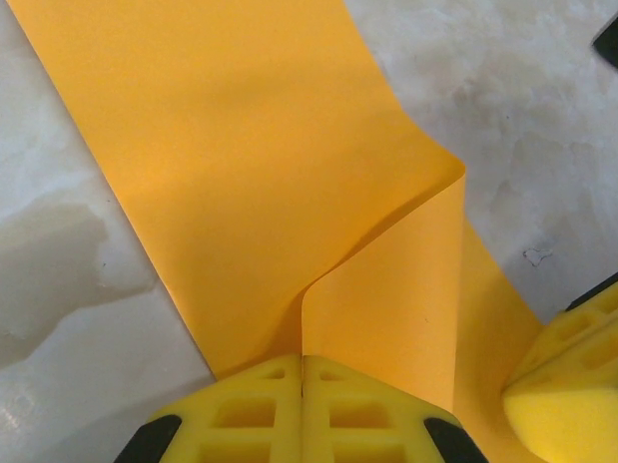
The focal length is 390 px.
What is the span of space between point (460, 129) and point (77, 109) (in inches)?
5.01

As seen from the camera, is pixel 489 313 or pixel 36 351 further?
pixel 489 313

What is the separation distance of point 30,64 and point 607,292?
0.160 metres

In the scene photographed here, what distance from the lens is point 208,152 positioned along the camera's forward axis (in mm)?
102

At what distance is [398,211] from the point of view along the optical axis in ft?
0.407

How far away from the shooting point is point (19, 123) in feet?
0.275

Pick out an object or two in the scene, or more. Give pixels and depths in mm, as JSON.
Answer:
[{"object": "sheet", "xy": [385, 289], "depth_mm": 112}]

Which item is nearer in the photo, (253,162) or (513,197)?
(253,162)

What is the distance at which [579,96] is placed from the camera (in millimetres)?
198

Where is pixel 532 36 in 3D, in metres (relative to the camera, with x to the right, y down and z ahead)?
(0.109, -0.095, 0.193)

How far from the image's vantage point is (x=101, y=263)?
0.084 m

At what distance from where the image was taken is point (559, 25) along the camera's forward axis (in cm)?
20.8

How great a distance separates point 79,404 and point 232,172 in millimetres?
63

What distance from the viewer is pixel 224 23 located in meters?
0.114

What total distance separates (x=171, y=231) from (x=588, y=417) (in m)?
0.102

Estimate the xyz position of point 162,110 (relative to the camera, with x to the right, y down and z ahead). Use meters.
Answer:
(-0.038, -0.031, 0.099)

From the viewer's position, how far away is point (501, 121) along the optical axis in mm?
163

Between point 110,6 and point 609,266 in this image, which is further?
point 609,266
